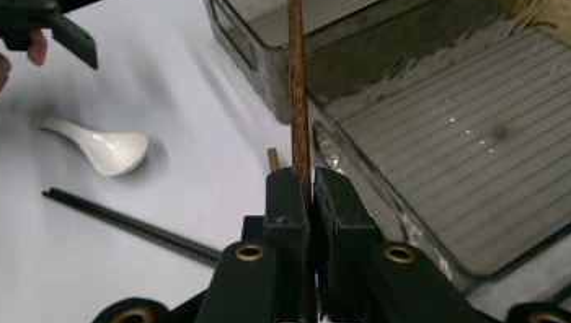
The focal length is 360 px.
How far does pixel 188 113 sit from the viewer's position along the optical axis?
1.014ft

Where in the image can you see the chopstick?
(297, 72)

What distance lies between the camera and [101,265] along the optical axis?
0.770ft

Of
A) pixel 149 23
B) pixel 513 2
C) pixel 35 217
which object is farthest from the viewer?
pixel 149 23

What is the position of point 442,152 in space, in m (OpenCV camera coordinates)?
(0.111, -0.006, 0.257)

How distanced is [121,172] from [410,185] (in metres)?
0.208

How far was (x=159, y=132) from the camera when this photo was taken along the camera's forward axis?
0.299m

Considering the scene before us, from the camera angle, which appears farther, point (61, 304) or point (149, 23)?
point (149, 23)

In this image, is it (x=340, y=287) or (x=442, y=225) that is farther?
(x=442, y=225)

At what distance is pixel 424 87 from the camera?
0.295 meters

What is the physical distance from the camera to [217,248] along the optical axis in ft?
0.765

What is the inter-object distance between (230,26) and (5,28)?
6.75 inches

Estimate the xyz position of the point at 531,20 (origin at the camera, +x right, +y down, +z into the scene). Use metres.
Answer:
(0.212, -0.122, 0.317)

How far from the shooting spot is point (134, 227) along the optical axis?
9.67 inches

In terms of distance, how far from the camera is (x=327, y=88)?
0.254 m

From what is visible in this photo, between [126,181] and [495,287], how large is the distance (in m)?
0.249

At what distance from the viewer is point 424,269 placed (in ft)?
0.210

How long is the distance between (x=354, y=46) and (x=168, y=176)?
0.167m
